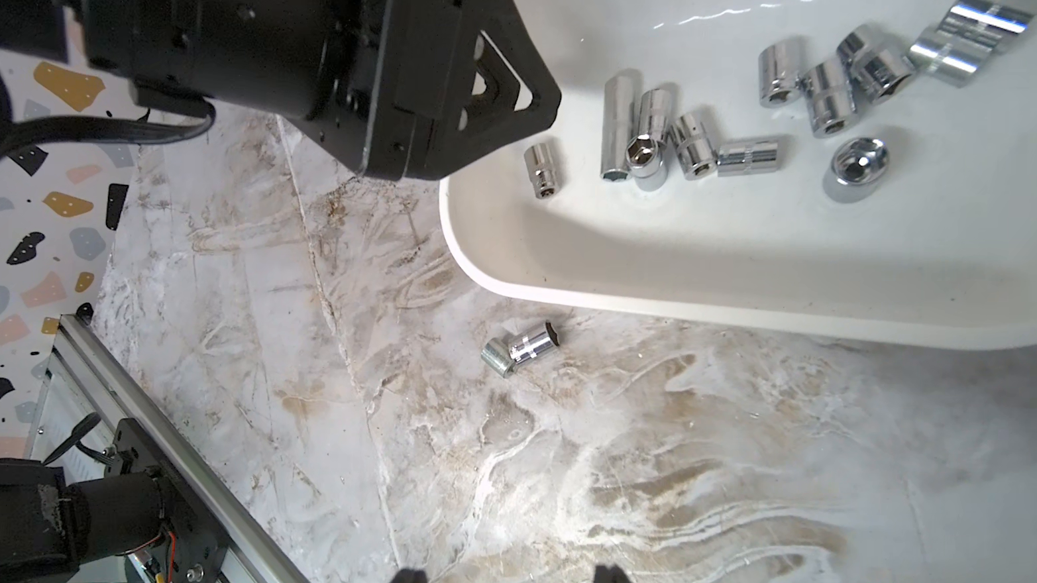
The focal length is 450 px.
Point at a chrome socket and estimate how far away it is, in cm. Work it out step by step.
Location: (872, 53)
Endpoints: (853, 30), (898, 89)
Span in the image = √((898 - 853)² + (89 - 30)²) = 74 px
Actual span ≈ 3.1 cm
Distance from the camera = focal length · actual span / span in the image = 450 · 3.1 / 74 = 18.9 cm
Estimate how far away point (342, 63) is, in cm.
12.3
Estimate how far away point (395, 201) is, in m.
0.32
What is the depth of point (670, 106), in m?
0.23
